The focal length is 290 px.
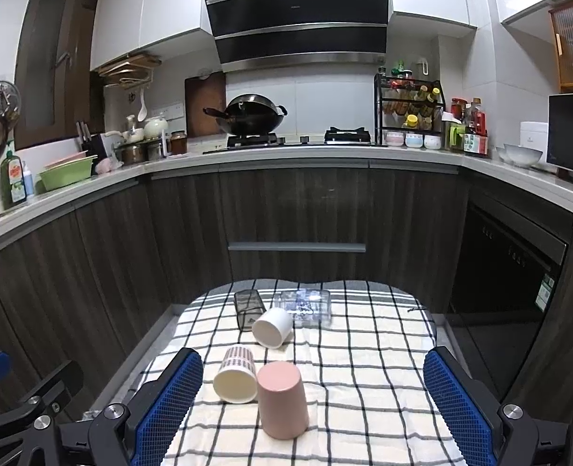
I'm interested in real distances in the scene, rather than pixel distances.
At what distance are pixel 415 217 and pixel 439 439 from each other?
90.7 centimetres

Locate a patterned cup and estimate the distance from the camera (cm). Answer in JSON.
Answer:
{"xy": [236, 375], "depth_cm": 40.6}

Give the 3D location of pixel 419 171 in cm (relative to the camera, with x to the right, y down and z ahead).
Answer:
(50.0, -24.6, 101.4)

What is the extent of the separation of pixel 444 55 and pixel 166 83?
64.07 inches

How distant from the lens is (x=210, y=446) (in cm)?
33.1

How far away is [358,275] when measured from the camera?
120.7cm

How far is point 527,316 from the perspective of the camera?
53.2cm

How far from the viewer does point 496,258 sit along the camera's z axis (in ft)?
2.426

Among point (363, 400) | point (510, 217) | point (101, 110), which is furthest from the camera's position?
point (101, 110)

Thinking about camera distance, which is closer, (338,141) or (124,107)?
(338,141)

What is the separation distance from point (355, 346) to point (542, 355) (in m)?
0.470

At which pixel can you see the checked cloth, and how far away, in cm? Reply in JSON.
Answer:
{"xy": [355, 422], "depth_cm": 36.2}

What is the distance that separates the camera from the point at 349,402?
40.3 centimetres

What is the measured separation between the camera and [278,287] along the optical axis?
2.546ft

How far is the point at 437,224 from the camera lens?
3.488ft

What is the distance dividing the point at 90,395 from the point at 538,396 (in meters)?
1.413

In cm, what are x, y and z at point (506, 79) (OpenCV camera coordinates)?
(89.5, -70.2, 84.6)

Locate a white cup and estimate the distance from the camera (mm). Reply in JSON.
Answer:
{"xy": [271, 326], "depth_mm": 532}

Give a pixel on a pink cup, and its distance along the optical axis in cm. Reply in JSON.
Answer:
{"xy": [282, 401], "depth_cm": 32.4}

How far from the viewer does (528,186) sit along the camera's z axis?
0.525m

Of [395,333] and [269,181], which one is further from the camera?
[269,181]
